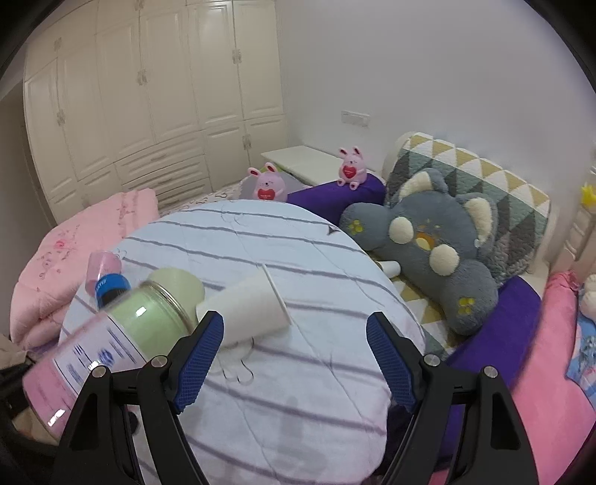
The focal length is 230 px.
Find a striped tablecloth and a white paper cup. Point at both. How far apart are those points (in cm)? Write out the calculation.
Striped tablecloth: at (298, 373), depth: about 21.2 cm
White paper cup: at (246, 308), depth: about 21.8 cm
Difference across the image: about 8.5 cm
Depth difference = 21.8 - 21.2 = 0.6 cm
Distance = sqrt(difference across the image^2 + depth difference^2) = sqrt(8.5^2 + 0.6^2) = 8.5 cm
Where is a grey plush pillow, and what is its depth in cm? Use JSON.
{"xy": [428, 239], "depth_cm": 62.6}
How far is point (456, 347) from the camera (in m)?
0.506
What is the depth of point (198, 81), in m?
1.345
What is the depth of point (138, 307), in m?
0.185
